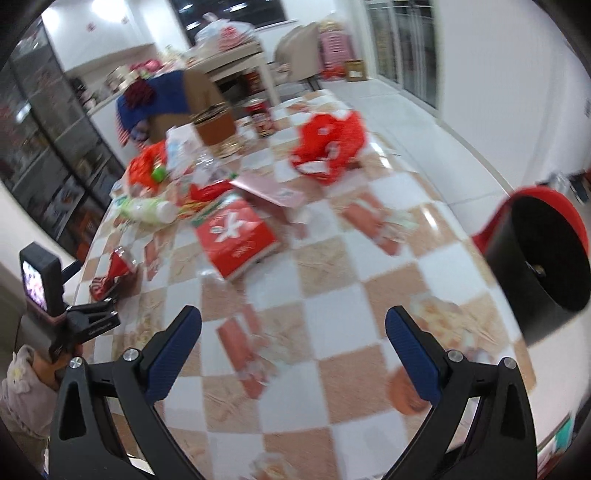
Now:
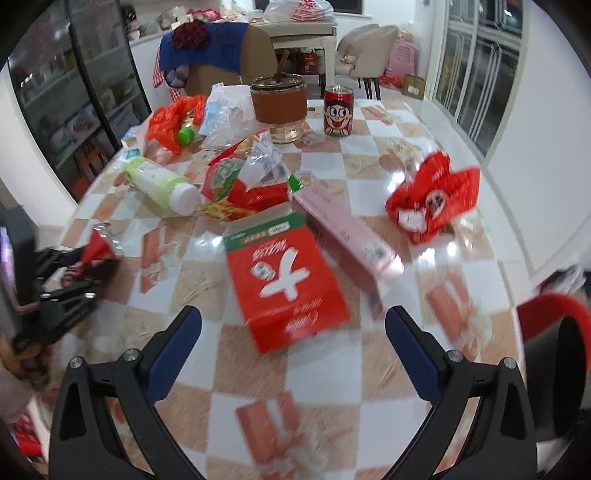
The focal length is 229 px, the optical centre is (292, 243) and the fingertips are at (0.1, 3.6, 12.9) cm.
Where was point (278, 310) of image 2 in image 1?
[227, 247]
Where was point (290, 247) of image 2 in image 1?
[232, 211]
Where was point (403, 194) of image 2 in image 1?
[300, 152]
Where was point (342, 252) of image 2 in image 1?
[269, 205]
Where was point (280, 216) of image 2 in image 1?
[224, 196]
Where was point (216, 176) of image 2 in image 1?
[181, 190]
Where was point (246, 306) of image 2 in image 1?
[208, 251]
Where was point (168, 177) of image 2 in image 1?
[151, 201]
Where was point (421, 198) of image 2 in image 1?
[320, 151]
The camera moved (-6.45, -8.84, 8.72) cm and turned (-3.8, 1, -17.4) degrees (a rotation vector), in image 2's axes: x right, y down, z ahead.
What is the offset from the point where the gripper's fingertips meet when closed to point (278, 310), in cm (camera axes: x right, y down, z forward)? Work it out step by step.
In image 1: (227, 247)
Lens distortion: small
Corrected for the turn = (227, 247) rotated by (3.8, -1, 17.4) degrees = (227, 212)
Parallax in y = 212 − 310 = -98 px
Pixels from centre = 212 − 243 = -31 px
Depth = (focal length × move down − pixels from centre × move ahead) ÷ parallax = (229 × (-8.84) − (-31) × 8.72) ÷ (-98) = (-2024.36 − (-270.32)) ÷ (-98) = -1754.04 ÷ (-98) = 17.9 cm
Right of the camera ≈ -1.1 cm
Down from the camera ≈ 5.4 cm
From the fingertips = (right, down, depth) − fingertips = (-1.1, 5.4, 17.9) − (0.1, 3.6, 12.9) = (-1.2, 1.8, 5.0) cm
If I closed now, would that point be between the fingertips? no
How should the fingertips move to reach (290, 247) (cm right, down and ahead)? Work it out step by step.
In image 1: (232, 211)
Lens distortion: small
Corrected for the turn = (232, 211) rotated by (3.8, -1, 17.4) degrees = (242, 178)
Parallax in y = 178 − 247 = -69 px
Pixels from centre = 178 − 243 = -65 px
Depth = (focal length × move down − pixels from centre × move ahead) ÷ parallax = (229 × (-8.84) − (-65) × 8.72) ÷ (-69) = (-2024.36 − (-566.8)) ÷ (-69) = -1457.56 ÷ (-69) = 21.1 cm
Right of the camera = (x − centre x) × depth ÷ focal length = (290 − 292) × 21.1 ÷ 229 = -0.2 cm
Down from the camera = (y − centre y) × depth ÷ focal length = (247 − 243) × 21.1 ÷ 229 = 0.4 cm
From the fingertips = (right, down, depth) − fingertips = (-0.2, 0.4, 21.1) − (0.1, 3.6, 12.9) = (-0.3, -3.2, 8.2) cm
If I closed now, would that point be between the fingertips? no
